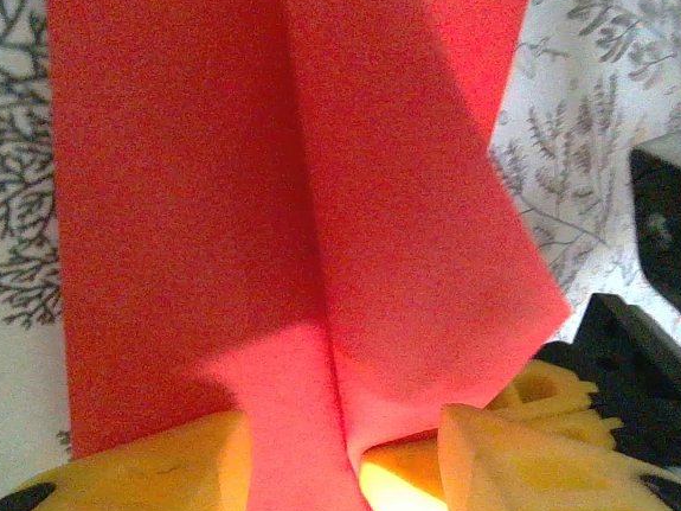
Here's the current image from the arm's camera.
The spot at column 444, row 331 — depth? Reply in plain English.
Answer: I'd say 4.1 inches.
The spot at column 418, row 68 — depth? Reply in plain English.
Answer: I'd say 3.3 inches.
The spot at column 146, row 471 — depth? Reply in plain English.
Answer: I'd say 2.7 inches.
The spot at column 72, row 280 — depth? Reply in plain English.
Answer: I'd say 2.7 inches.
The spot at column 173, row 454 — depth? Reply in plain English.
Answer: I'd say 2.8 inches.
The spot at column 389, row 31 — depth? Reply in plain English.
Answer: I'd say 3.2 inches.
